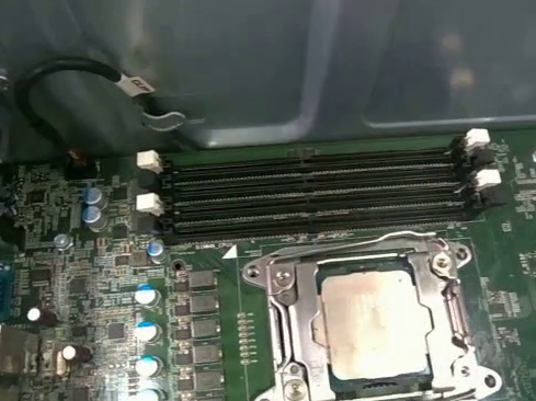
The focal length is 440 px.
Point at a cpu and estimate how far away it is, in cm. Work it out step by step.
Pixel: (373, 323)
Edge pixels: (368, 271), (383, 377)
Size in pixels = sqrt((383 - 368)**2 + (377 - 271)**2) = 107 px
Real size ~ 4.4 cm
Depth = focal length * real size / size in pixels = 440 * 4.4 / 107 = 18.1 cm
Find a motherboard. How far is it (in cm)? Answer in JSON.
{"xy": [217, 325], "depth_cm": 18.2}
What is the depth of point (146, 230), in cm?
17.6
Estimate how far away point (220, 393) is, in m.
0.175
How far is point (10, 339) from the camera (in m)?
0.158
